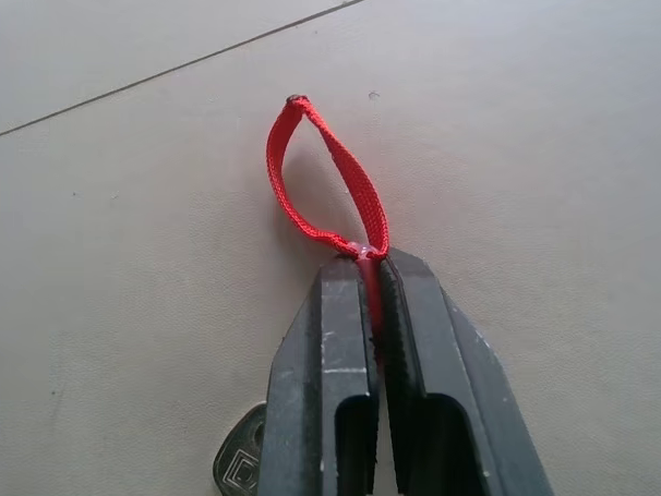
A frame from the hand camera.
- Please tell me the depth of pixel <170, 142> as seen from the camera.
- The distance from the camera to pixel <170, 142> is 13.5cm.
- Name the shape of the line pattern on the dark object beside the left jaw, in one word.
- Diamond
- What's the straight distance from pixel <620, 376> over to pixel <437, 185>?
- The straight-line distance between pixel <620, 376> and pixel <437, 185> is 5.9cm.
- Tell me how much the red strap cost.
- Can't tell from the photo.
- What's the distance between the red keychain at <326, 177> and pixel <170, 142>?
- The actual distance between the red keychain at <326, 177> and pixel <170, 142> is close to 5.3cm.
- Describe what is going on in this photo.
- A dark gripper with two jaws is reaching in from the bottom edge and pinching a red woven strap, which forms a loop beyond its tips. Part of a dark, rounded object with a light line pattern shows beside the left jaw. The surface behind is pale and mostly bare, with a thin dark line crossing the upper left.
